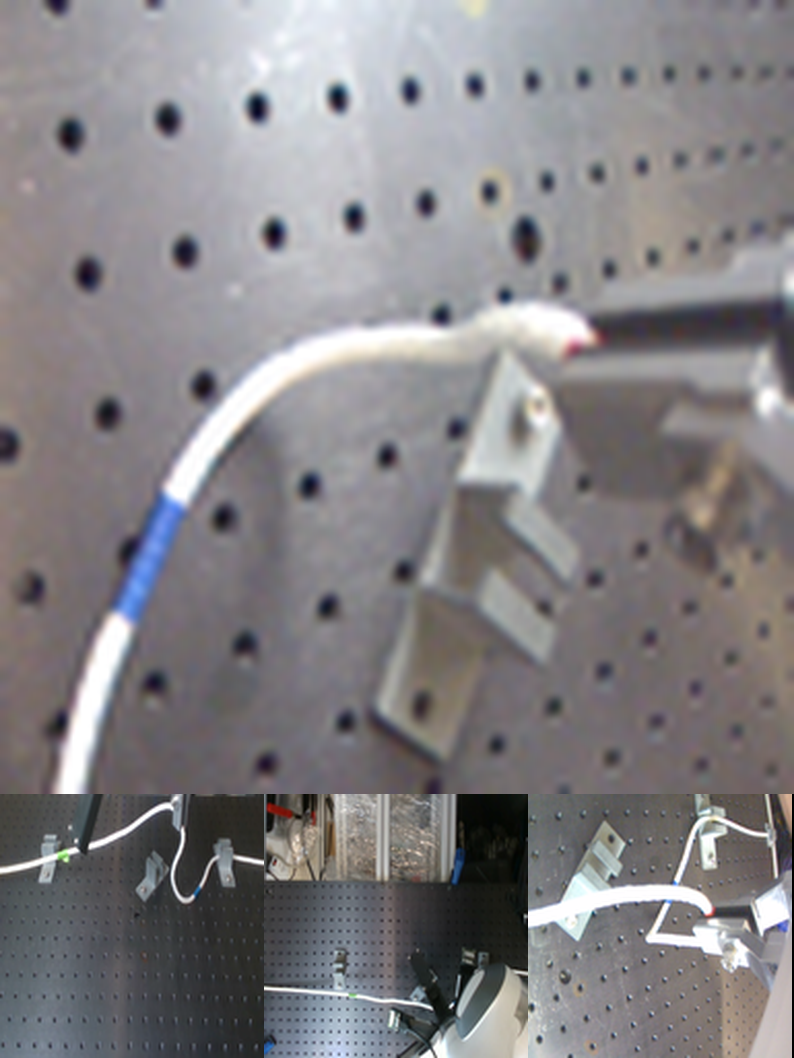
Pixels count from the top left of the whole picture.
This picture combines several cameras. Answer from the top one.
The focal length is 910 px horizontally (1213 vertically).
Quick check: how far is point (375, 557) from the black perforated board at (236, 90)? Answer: 9.9 cm
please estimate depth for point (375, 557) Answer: 24.4 cm
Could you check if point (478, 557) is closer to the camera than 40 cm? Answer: Yes
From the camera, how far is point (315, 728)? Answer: 23.2 cm
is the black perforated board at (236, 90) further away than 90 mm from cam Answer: Yes
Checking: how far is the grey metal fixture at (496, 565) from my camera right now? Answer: 25.3 cm
